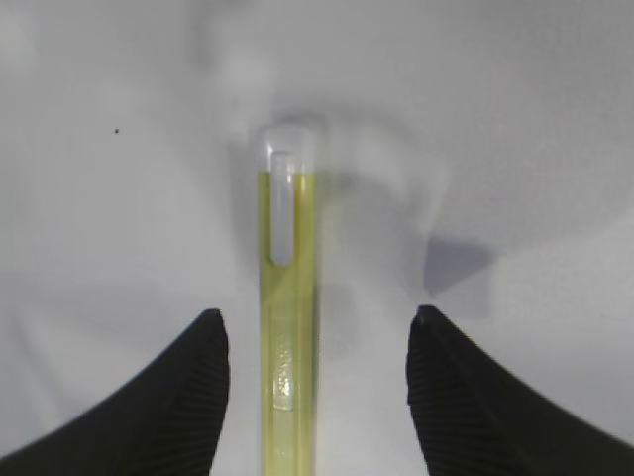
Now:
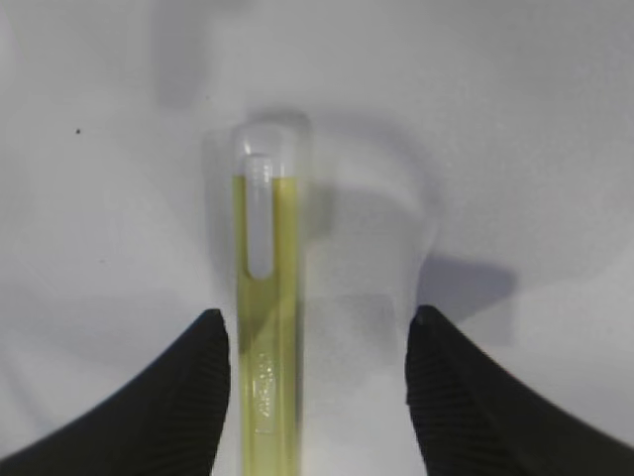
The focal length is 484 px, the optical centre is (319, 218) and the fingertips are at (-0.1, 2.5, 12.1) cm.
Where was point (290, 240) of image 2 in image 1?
[308, 228]
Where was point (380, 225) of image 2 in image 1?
[386, 212]
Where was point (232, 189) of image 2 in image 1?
[257, 185]
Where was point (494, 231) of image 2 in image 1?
[485, 216]
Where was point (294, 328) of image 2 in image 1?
[311, 311]
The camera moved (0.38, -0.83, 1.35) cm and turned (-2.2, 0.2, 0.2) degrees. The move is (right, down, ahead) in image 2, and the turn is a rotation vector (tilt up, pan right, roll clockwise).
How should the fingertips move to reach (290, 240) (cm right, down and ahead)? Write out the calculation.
In image 1: (308, 228)
Lens distortion: small
Corrected for the turn = (308, 228) rotated by (2.2, -0.2, -0.2) degrees = (306, 209)
Shift in y = 209 - 240 = -31 px
Pixels from centre = 209 - 218 = -9 px
Depth = (focal length * move down - pixels from centre * move ahead) / shift = (484 * (-0.83) - (-9) * 1.35) / (-31) = (-401.72 - (-12.15)) / (-31) = -389.57 / (-31) = 12.6 cm
Right of the camera = (x - centre x) * depth / focal length = (290 - 319) * 12.6 / 484 = -0.8 cm
Down from the camera = (y - centre y) * depth / focal length = (240 - 218) * 12.6 / 484 = 0.6 cm
From the fingertips = (right, down, depth) - fingertips = (-0.8, 0.6, 12.6) - (-0.1, 2.5, 12.1) = (-0.7, -1.9, 0.5) cm
Would the fingertips close on that exact spot? maybe
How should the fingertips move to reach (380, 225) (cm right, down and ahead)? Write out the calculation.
In image 1: (386, 212)
Lens distortion: small
Corrected for the turn = (386, 212) rotated by (2.2, -0.2, -0.2) degrees = (384, 193)
Shift in y = 193 - 225 = -32 px
Pixels from centre = 193 - 218 = -25 px
Depth = (focal length * move down - pixels from centre * move ahead) / shift = (484 * (-0.83) - (-25) * 1.35) / (-32) = (-401.72 - (-33.75)) / (-32) = -367.97 / (-32) = 11.5 cm
Right of the camera = (x - centre x) * depth / focal length = (380 - 319) * 11.5 / 484 = 1.4 cm
Down from the camera = (y - centre y) * depth / focal length = (225 - 218) * 11.5 / 484 = 0.2 cm
From the fingertips = (right, down, depth) - fingertips = (1.4, 0.2, 11.5) - (-0.1, 2.5, 12.1) = (1.5, -2.3, -0.6) cm
Would the fingertips close on that exact spot? no
